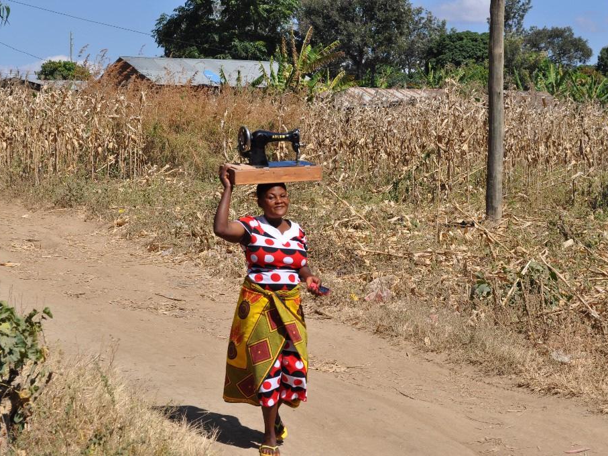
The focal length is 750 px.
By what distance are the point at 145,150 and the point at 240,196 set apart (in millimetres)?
3995

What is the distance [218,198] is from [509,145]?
5.20m

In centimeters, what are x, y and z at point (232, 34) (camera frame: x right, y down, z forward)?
(-369, -995, 3848)

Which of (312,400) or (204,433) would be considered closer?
(204,433)

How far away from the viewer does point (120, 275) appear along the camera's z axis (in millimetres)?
8391

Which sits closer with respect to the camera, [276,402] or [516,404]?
[276,402]

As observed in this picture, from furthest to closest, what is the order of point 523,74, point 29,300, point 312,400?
point 523,74
point 29,300
point 312,400

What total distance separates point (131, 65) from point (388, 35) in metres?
19.5

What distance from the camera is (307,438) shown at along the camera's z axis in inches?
171

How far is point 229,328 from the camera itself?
268 inches

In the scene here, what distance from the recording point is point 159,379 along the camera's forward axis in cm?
518

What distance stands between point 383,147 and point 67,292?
22.0 feet

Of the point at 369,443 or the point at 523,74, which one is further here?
the point at 523,74

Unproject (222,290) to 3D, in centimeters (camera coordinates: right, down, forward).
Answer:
(-86, 66, 796)

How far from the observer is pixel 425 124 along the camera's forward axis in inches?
476

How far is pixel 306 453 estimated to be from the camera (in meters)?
4.11

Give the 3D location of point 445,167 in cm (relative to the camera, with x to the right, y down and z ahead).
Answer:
(231, -99, 1219)

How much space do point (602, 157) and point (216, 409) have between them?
999 centimetres

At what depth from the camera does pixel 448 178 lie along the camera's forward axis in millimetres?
11203

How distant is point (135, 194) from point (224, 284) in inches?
159

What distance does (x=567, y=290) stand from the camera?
638cm

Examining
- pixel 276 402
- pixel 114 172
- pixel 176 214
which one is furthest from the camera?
pixel 114 172

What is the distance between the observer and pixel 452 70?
969 inches
